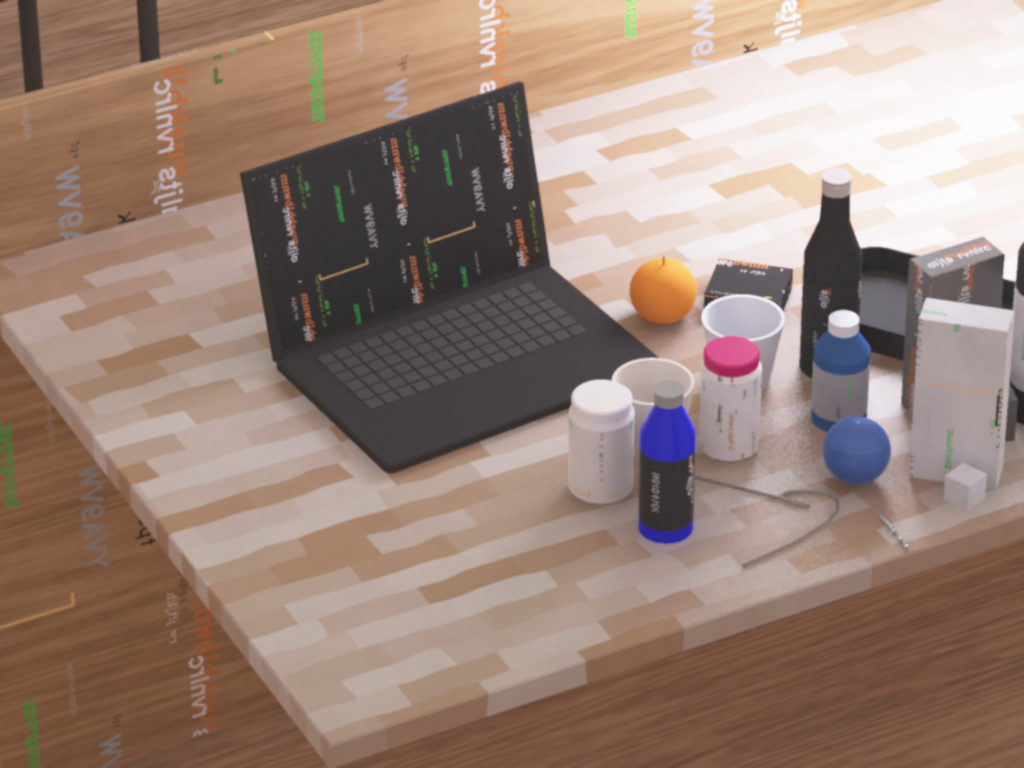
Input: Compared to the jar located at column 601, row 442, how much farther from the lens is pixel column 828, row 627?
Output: 1.1 metres
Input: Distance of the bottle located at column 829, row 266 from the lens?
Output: 4.3 metres
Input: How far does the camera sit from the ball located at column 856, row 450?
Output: 4.1 metres
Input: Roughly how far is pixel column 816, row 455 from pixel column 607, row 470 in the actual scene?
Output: 0.2 metres
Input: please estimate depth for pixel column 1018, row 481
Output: 4.2 metres
